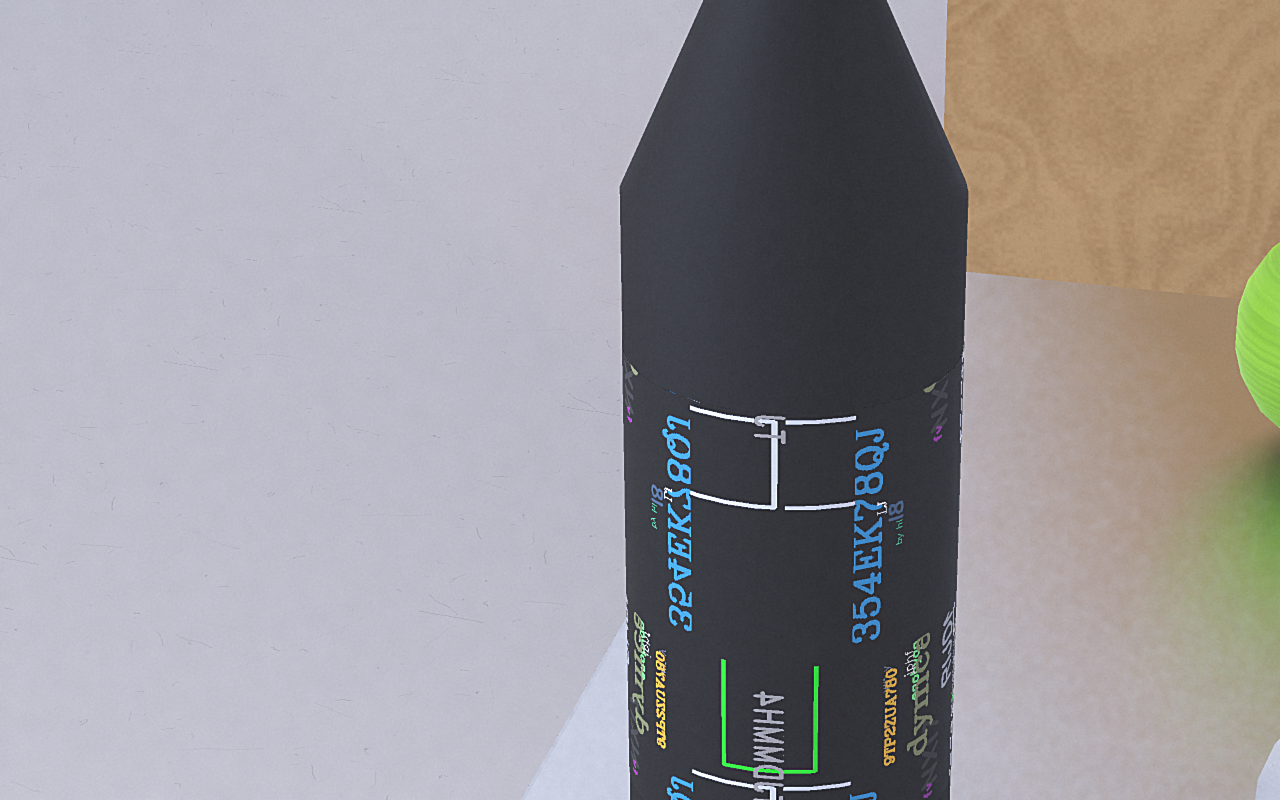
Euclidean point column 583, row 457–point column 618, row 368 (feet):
0.6
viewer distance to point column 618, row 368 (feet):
10.0
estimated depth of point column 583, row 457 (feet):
9.4
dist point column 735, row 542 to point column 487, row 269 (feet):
8.3
